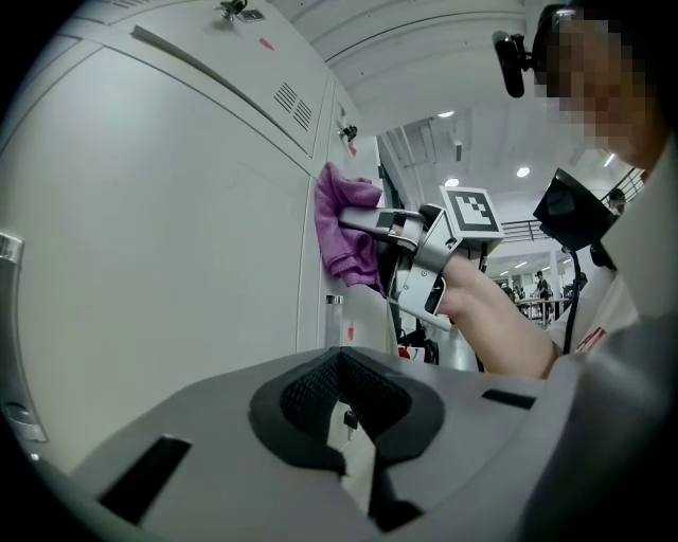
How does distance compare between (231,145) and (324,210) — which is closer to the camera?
(231,145)

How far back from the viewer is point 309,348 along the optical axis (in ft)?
0.540

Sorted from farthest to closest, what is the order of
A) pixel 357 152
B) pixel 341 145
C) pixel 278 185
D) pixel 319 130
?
pixel 357 152 → pixel 341 145 → pixel 319 130 → pixel 278 185

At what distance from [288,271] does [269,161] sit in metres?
0.113

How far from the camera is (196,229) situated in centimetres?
8.2

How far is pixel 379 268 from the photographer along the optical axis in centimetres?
20.6

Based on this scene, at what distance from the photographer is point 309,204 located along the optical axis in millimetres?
184

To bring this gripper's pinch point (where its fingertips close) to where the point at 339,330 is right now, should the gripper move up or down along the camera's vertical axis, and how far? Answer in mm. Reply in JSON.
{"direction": "down", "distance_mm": 32}

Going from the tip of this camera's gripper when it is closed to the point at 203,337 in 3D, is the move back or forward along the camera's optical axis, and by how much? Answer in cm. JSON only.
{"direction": "back", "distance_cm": 2.9}

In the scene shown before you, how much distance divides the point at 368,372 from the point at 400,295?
95mm

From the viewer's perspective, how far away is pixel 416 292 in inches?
5.91

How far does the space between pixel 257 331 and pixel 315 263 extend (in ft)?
0.322

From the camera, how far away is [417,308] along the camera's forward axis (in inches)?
5.80

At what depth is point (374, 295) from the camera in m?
0.356

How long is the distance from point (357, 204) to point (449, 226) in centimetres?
10.4

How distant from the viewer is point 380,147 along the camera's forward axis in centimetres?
340.8

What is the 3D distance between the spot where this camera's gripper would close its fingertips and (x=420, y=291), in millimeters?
88

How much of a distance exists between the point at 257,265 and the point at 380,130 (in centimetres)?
169.8

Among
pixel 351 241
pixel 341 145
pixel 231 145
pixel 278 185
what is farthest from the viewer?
pixel 341 145

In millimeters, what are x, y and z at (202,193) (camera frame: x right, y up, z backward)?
(-94, 54, -84)

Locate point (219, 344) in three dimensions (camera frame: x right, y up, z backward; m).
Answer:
(-0.082, -0.051, -0.089)

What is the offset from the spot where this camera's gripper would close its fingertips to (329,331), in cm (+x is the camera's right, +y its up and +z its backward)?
(-2.0, -2.6, -9.0)

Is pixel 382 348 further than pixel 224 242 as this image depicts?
Yes

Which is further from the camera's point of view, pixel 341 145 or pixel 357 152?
pixel 357 152

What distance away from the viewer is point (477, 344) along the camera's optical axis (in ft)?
0.486

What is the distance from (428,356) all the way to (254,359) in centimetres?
217.2

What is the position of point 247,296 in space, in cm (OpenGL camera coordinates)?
(-7.1, -2.0, -11.2)
